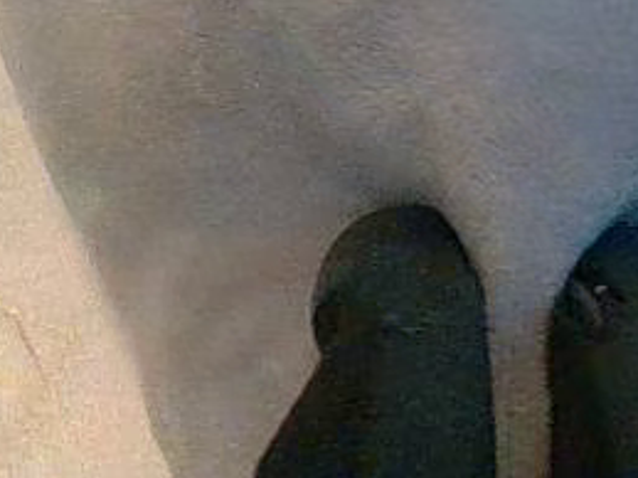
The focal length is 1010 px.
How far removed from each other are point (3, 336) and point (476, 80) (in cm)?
13.7

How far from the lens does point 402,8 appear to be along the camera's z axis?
0.09 metres

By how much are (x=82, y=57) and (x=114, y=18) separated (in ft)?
0.04

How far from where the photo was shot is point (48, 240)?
0.670ft

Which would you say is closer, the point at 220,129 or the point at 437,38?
the point at 437,38

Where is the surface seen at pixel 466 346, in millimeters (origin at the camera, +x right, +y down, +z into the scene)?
(10, 8, 72)

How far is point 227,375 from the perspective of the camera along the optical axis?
12.8cm

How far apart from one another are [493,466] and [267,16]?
0.05 meters

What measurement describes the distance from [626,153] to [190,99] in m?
0.05

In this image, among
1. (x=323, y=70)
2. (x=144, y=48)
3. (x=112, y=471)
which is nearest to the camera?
(x=323, y=70)

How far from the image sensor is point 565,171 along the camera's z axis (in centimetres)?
8.1

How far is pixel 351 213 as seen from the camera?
0.314 feet

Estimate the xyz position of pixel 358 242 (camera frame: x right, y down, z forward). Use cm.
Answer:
(0.3, 0.0, 8.2)

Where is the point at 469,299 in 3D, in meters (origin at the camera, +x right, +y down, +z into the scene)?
(0.011, 0.005, 0.075)

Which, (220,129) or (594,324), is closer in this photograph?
(594,324)

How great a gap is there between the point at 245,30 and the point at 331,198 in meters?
0.02

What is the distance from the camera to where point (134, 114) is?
120 millimetres

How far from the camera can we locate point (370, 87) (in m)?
0.09

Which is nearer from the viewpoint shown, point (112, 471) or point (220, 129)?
point (220, 129)

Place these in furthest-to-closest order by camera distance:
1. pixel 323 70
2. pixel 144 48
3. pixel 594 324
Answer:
pixel 144 48 > pixel 323 70 > pixel 594 324

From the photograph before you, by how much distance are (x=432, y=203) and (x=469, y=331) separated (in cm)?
1.6

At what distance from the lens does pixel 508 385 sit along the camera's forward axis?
80 mm

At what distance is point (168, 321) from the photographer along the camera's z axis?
13.5 centimetres
